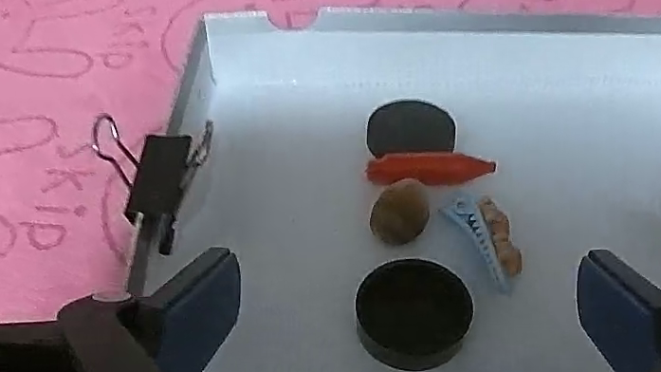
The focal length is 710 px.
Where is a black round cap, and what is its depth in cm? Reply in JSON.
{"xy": [414, 311], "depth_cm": 19.9}
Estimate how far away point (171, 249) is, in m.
0.206
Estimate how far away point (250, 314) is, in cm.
20.4
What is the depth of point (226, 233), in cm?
22.7
